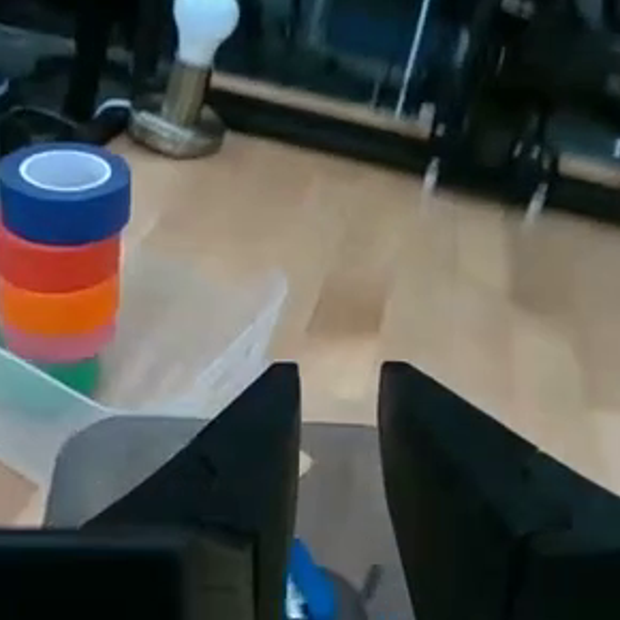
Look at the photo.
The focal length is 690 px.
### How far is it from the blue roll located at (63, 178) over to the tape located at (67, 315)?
66 mm

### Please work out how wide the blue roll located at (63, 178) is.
57 mm

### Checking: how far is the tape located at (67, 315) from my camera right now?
337 mm

